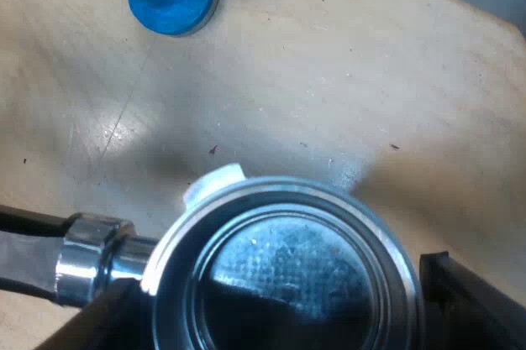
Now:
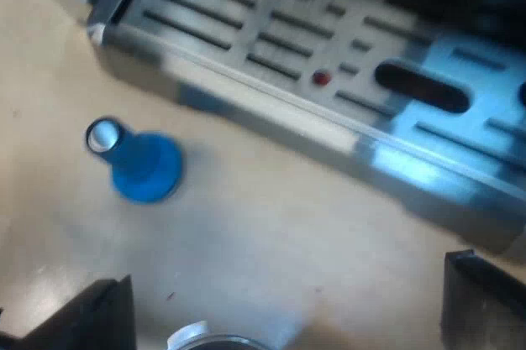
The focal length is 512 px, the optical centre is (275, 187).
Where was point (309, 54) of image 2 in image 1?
out of view
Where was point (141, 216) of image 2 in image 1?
[170, 53]
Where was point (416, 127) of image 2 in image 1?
out of view
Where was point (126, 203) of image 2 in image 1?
[150, 36]
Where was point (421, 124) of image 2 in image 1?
out of view
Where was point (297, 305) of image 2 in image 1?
[364, 166]
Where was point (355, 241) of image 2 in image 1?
[447, 84]
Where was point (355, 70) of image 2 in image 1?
out of view
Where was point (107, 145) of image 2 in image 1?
out of view
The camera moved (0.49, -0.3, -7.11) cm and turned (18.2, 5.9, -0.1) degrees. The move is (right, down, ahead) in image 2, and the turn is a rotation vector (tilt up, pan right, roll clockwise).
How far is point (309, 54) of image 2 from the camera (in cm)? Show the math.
Match in image 1: out of view, so can't triangulate
Estimated depth ~ 30.8 cm
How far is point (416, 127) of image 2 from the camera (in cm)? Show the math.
Match in image 1: out of view, so can't triangulate
Estimated depth ~ 28.5 cm
